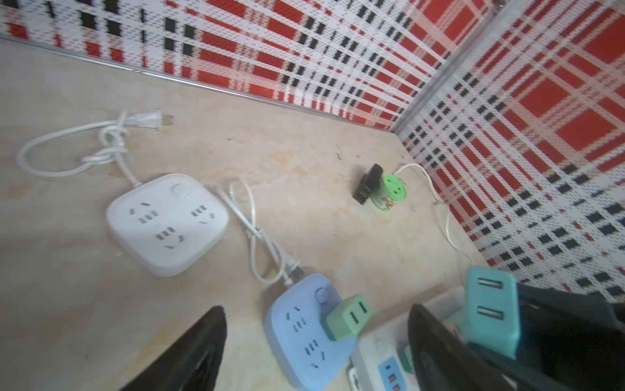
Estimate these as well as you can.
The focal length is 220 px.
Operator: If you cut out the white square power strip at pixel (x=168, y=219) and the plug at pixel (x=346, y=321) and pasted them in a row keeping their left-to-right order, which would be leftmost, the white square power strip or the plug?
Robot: the white square power strip
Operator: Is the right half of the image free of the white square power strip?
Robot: yes
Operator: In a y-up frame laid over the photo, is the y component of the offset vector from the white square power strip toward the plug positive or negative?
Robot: negative
